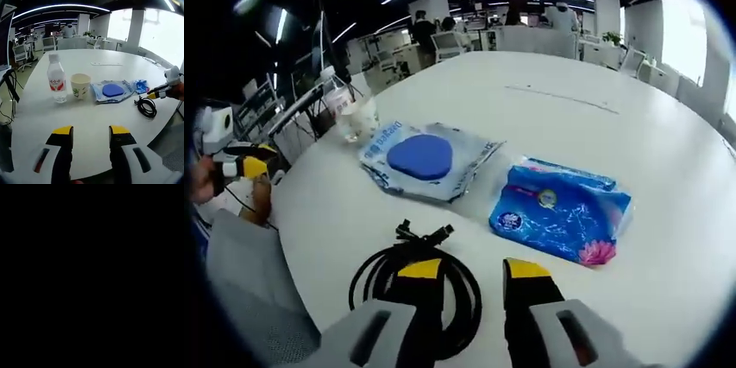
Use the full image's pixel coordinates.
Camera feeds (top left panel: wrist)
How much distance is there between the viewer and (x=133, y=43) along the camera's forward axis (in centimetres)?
236.7

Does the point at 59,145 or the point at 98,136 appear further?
the point at 98,136

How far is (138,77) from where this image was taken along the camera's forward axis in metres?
0.521

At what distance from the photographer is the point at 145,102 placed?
32.1 centimetres

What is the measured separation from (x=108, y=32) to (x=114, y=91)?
4818mm

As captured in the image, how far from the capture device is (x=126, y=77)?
0.488 meters

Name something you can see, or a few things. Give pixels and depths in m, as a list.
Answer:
- white bench (119, 115): 0.266 m
- bottle (56, 78): 0.210 m

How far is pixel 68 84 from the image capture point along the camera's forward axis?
368 millimetres

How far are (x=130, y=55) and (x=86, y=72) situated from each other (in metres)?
1.059

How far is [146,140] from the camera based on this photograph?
0.612 feet

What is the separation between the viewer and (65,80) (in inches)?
9.32

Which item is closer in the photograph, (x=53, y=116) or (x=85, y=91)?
(x=53, y=116)

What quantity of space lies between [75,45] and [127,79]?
972 mm

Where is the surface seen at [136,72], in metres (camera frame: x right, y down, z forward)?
(0.375, -0.165, 0.592)

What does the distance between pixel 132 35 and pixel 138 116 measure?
3.335 meters

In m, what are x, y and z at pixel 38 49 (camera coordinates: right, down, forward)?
(-3.416, -2.704, 3.814)

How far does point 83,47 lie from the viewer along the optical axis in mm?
1110

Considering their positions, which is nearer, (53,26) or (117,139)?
(117,139)
